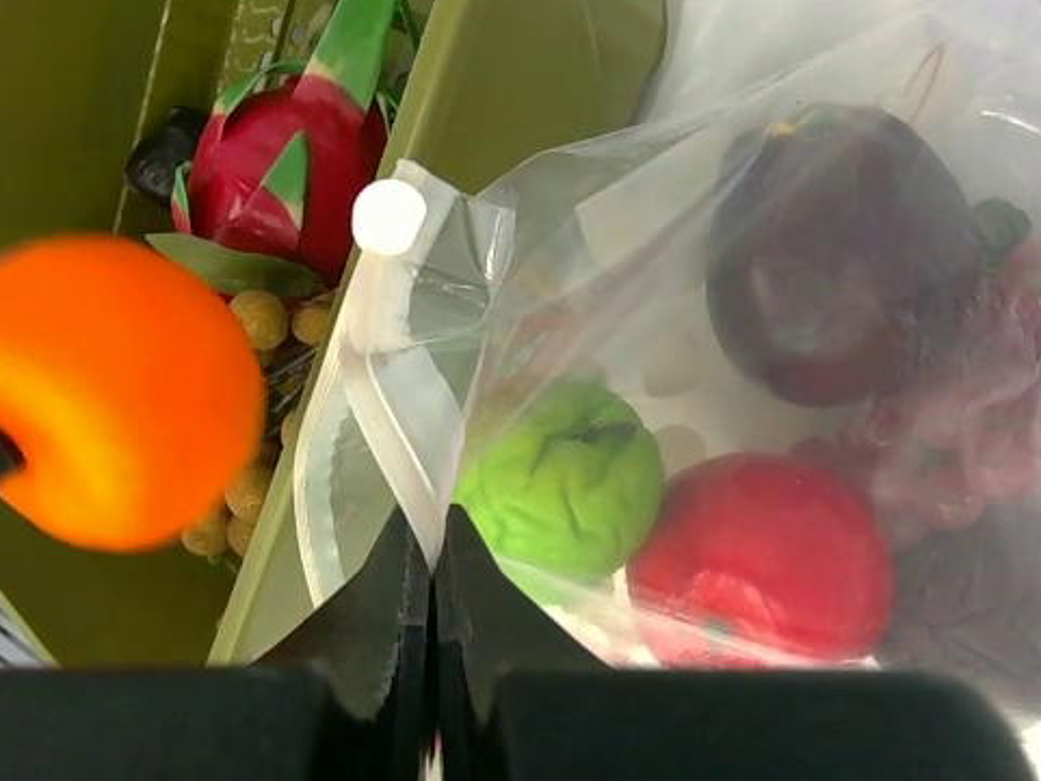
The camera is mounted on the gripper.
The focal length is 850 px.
[request] depth check: the red-and-green toy near (291, 146) vs the food near (767, 552), which is farther
[reply] Of the red-and-green toy near (291, 146) and the food near (767, 552), the more remote from the camera is the red-and-green toy.
[request] Judging by the image, how wide do you think the food near (767, 552) is?
[reply] A grasp on the food near (767, 552) requires a jaw opening of about 57 millimeters.
